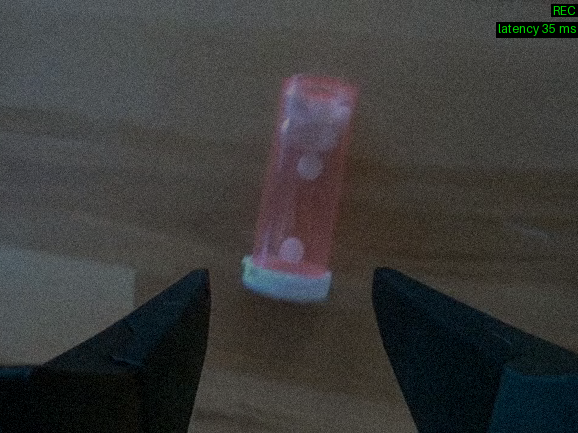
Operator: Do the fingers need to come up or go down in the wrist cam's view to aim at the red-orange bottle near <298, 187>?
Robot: up
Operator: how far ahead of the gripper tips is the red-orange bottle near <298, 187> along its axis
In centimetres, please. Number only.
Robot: 2.7
